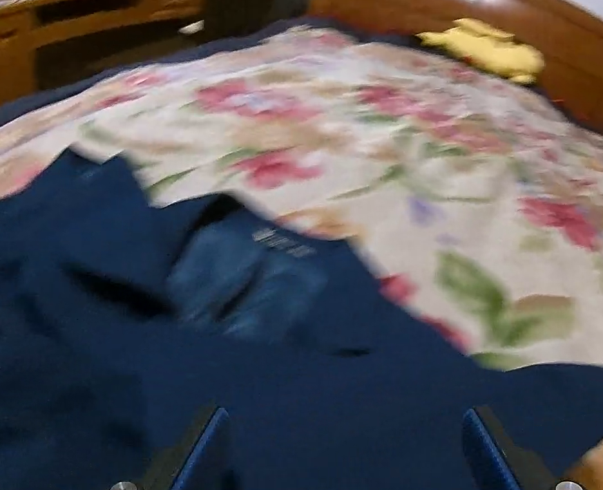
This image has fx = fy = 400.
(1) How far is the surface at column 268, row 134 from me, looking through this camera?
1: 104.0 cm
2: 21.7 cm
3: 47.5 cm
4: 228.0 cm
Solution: 3: 47.5 cm
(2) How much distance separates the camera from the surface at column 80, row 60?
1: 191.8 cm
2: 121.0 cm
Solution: 2: 121.0 cm
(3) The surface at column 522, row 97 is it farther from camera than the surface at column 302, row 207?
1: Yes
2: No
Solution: 1: Yes
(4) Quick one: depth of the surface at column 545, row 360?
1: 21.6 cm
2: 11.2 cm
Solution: 1: 21.6 cm
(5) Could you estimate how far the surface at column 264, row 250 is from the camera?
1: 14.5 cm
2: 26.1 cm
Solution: 2: 26.1 cm
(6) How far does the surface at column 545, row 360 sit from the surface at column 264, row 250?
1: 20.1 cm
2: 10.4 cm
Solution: 1: 20.1 cm
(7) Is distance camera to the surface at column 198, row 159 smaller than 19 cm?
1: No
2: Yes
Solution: 1: No
